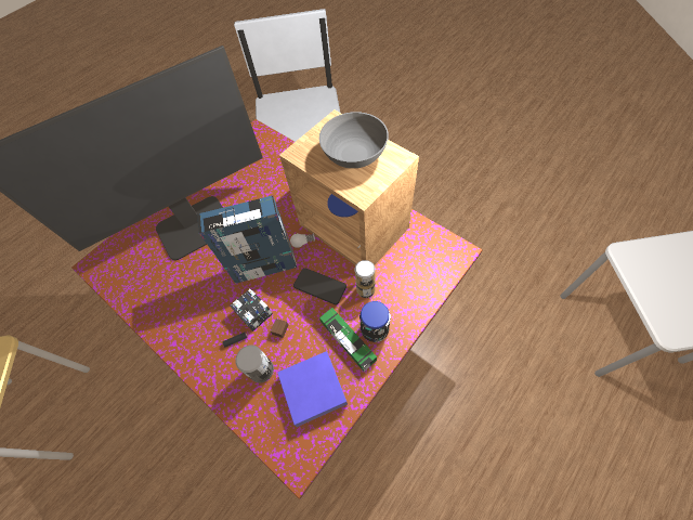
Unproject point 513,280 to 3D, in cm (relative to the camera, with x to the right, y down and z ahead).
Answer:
(85.5, 10.2, 196.8)

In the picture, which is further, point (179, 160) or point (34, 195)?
point (179, 160)

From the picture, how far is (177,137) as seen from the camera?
98.5 centimetres

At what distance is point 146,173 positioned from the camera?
39.88 inches

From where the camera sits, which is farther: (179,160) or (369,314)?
(179,160)

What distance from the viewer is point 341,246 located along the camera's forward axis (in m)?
1.169

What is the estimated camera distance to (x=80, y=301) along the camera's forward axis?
6.776 feet

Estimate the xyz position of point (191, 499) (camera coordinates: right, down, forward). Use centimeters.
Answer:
(-63.9, 98.6, 158.4)

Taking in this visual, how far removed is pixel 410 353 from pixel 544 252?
2.973ft

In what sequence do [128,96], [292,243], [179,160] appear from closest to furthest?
1. [128,96]
2. [179,160]
3. [292,243]

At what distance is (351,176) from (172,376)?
145.7cm

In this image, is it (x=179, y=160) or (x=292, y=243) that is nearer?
(x=179, y=160)

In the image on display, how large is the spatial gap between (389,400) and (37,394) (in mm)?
1669

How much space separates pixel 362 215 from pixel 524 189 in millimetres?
1712

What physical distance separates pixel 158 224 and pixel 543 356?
5.576 feet

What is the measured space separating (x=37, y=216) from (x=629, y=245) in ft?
6.389

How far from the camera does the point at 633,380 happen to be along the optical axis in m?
1.699

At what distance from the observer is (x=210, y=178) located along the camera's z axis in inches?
44.94

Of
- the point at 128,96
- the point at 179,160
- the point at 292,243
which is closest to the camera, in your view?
the point at 128,96

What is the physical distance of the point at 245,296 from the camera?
106.8 centimetres

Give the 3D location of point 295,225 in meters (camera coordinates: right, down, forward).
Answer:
(-0.165, -0.110, 1.238)

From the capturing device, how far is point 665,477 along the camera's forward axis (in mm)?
1519

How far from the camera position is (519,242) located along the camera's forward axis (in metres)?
2.074
